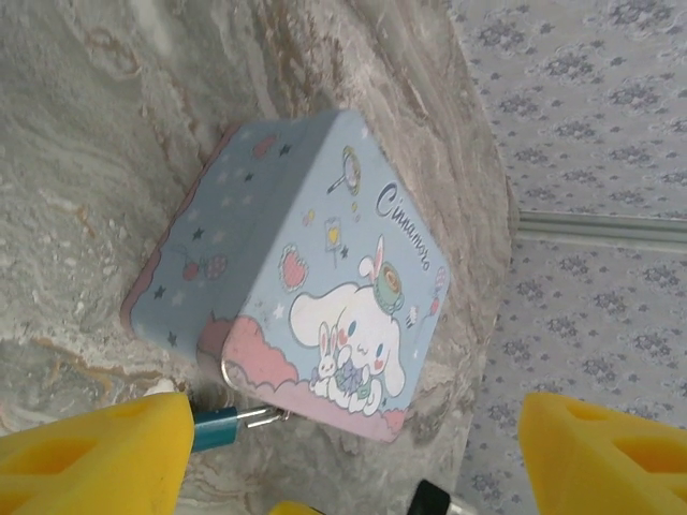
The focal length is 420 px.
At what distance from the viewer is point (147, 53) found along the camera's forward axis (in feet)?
0.61

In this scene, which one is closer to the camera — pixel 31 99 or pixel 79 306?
pixel 31 99

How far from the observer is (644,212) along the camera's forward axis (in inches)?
27.19

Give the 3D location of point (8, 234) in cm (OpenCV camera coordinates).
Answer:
(-12.4, -0.9, 15.2)

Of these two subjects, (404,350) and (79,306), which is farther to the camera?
(404,350)

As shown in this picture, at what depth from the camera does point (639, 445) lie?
0.226ft

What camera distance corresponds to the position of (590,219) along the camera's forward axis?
0.75 m

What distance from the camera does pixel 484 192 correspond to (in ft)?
1.93

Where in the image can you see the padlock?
(215, 427)

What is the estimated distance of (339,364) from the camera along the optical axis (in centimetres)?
20.6

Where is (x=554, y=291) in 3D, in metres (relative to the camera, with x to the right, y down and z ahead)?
(0.374, 0.060, 0.761)

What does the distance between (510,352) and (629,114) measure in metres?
0.43

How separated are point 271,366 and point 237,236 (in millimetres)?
54

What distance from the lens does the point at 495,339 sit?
0.78 metres

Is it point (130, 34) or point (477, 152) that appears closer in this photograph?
point (130, 34)

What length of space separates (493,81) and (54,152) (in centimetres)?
50.8

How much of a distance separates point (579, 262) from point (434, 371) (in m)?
0.42

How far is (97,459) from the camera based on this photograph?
63 millimetres
